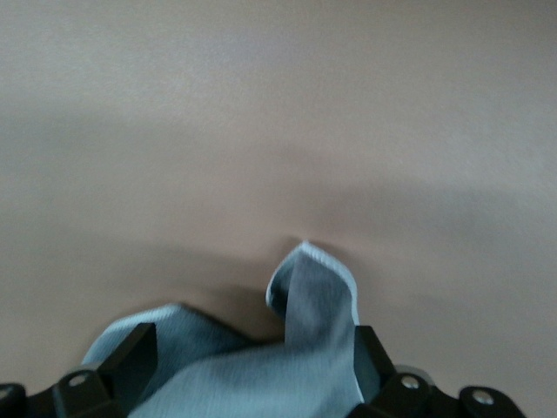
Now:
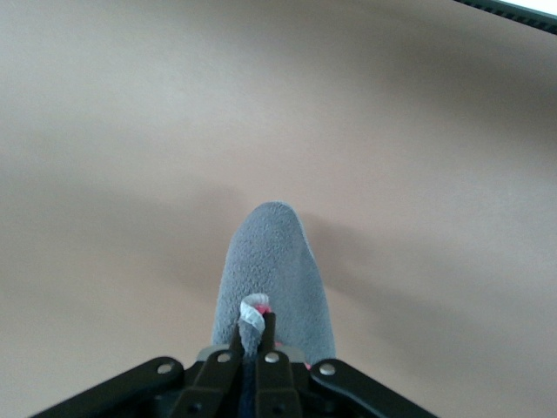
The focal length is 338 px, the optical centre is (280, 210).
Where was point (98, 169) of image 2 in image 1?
out of view
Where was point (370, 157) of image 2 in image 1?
[74, 30]
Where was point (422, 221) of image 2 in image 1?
[204, 150]
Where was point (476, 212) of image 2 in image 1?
[303, 116]
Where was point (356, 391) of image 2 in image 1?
on the gripper
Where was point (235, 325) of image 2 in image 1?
on the gripper
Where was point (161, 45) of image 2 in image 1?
out of view
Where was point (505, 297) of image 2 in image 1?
[383, 273]
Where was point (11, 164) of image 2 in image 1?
out of view
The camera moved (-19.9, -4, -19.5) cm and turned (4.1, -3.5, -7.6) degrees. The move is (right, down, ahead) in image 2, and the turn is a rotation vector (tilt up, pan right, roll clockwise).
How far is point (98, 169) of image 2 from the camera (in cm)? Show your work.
Same point in image 1: out of view, so can't triangulate
Depth ≈ 43.8 cm
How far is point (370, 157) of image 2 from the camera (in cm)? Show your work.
Same point in image 1: (74, 30)
Lens distortion: small
Corrected for the turn = (74, 30) rotated by (-4.1, 3.5, 7.6) degrees = (130, 43)
Parallax in x = 130 − 370 = -240 px
Pixels from centre = 130 − 280 = -150 px
Depth = (focal length × move right − pixels from centre × move ahead) ÷ parallax = (338 × (-19.9) − (-150) × (-19.5)) ÷ (-240) = (-6726.2 − 2925) ÷ (-240) = -9651.2 ÷ (-240) = 40.2 cm
